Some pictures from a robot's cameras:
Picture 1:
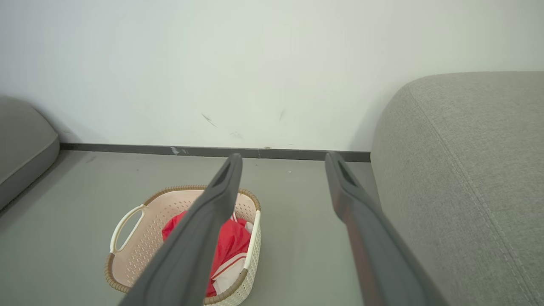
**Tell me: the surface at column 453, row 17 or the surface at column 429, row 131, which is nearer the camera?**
surface at column 429, row 131

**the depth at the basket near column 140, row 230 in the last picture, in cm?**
46.3

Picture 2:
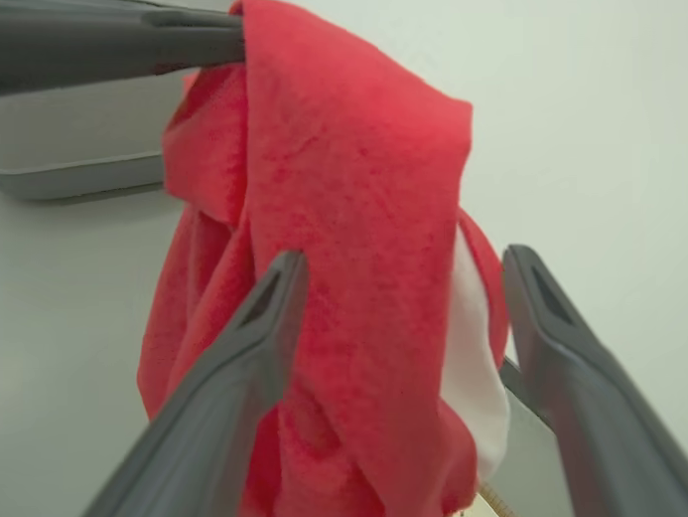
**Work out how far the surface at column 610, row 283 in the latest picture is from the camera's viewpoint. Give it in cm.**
57.0

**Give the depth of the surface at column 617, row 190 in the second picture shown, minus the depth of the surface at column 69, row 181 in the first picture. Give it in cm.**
-26.5

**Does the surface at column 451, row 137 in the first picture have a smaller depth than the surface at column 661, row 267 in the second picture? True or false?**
true

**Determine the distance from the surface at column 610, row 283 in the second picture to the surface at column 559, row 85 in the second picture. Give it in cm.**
24.6

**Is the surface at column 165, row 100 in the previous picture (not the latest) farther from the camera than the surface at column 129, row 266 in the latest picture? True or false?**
false

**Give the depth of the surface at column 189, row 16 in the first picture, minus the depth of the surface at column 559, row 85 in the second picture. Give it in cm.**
-8.6

